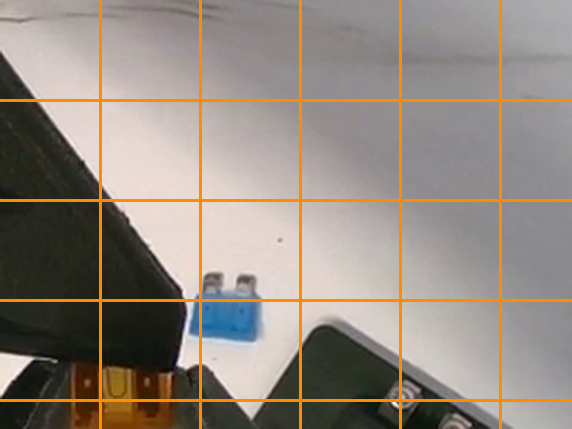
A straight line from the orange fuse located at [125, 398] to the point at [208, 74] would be 5.8 inches long.
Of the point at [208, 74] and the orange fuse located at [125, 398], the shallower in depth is the orange fuse located at [125, 398].
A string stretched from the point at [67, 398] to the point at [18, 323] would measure 0.6 inches.
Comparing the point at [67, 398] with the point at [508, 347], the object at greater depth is the point at [508, 347].
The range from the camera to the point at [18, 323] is 5.2 inches.
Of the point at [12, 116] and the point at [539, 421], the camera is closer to the point at [12, 116].
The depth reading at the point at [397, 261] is 9.8 inches.
